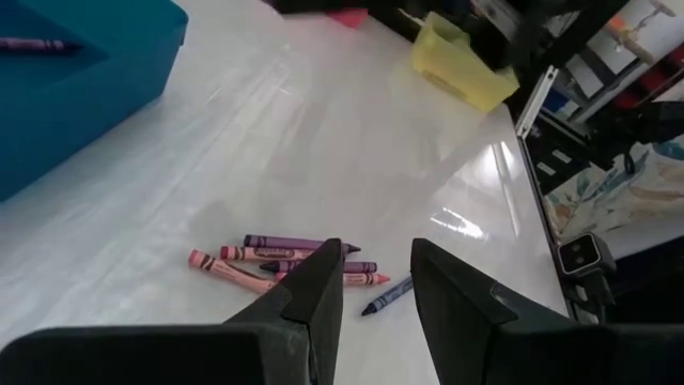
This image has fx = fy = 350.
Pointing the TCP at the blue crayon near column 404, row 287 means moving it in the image down.
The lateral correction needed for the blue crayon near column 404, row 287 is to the right.
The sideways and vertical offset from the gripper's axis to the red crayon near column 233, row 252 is 3 inches to the left and 2 inches down.
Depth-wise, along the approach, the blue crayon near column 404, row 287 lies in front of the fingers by 5 inches.
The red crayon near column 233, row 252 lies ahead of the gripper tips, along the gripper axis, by 4 inches.
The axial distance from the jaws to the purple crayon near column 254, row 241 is 4 inches.
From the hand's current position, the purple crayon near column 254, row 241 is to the left.
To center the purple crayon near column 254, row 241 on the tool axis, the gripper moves 3 inches to the left and 2 inches down.
